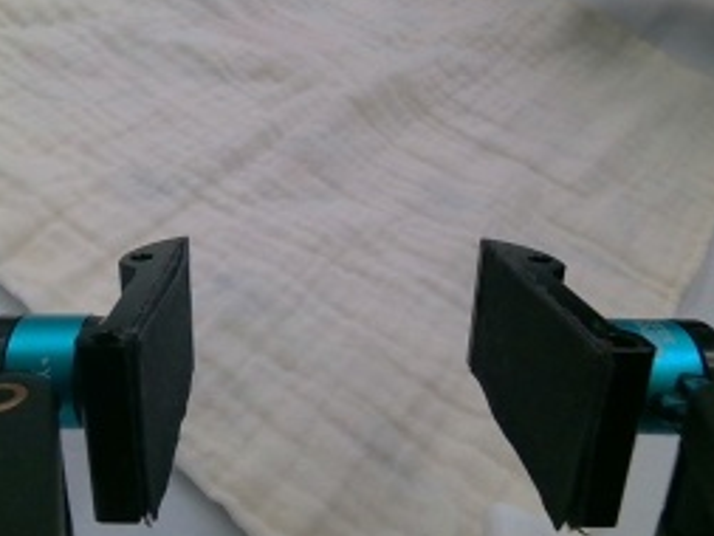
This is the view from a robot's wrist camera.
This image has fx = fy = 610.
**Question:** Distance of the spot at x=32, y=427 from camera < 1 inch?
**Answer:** no

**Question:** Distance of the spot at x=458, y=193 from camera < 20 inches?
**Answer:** yes

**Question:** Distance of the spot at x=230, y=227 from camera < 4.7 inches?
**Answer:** no

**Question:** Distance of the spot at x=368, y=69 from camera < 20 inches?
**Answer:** yes

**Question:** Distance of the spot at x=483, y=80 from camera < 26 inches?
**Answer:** yes

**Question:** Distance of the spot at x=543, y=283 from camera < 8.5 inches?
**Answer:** yes

